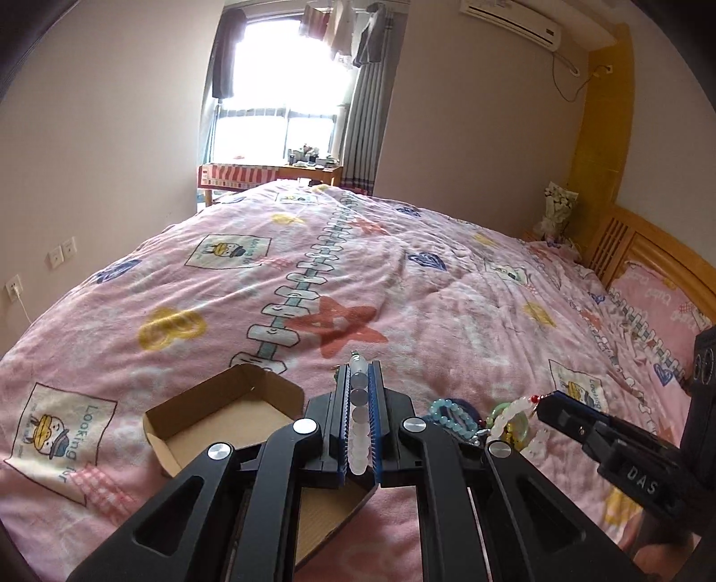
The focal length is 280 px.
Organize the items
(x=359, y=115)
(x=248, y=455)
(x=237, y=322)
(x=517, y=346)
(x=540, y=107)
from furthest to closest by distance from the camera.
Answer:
(x=359, y=115)
(x=540, y=107)
(x=517, y=346)
(x=237, y=322)
(x=248, y=455)

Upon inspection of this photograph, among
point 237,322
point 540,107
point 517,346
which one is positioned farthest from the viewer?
point 540,107

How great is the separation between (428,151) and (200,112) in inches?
65.63

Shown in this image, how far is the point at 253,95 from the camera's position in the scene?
203.0cm

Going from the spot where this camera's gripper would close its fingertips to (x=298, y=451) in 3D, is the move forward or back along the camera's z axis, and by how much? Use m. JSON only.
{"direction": "back", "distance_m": 0.061}

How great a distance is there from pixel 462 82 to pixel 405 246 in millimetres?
1590

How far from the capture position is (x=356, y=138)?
2091 mm

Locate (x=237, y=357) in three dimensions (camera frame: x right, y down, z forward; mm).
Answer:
(-173, 71, 373)

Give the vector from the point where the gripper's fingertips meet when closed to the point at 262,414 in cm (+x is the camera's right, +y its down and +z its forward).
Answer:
(-11.0, 8.9, 16.1)

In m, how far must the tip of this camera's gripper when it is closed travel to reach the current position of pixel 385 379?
0.274

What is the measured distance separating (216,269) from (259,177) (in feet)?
5.334

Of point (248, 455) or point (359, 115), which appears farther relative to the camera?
point (359, 115)

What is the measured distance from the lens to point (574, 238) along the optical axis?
1.401m

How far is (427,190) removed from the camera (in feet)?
5.900

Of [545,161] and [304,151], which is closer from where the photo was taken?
[545,161]

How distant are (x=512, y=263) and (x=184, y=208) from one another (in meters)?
2.100

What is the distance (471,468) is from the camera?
0.210 feet

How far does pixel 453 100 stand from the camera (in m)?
1.427

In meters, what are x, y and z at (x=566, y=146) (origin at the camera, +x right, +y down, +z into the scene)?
(1.656, -1.272, 1.401)

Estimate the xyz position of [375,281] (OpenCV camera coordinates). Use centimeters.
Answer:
(4.4, -6.1, 62.3)

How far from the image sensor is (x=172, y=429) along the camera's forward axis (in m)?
0.239

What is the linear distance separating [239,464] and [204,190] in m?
2.418

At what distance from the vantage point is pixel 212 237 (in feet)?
2.113

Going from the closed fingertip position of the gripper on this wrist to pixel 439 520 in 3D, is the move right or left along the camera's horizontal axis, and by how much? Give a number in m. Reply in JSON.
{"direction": "right", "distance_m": 0.018}

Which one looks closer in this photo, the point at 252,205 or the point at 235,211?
the point at 235,211

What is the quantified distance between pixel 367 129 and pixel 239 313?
2254 millimetres

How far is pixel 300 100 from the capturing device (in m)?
2.077
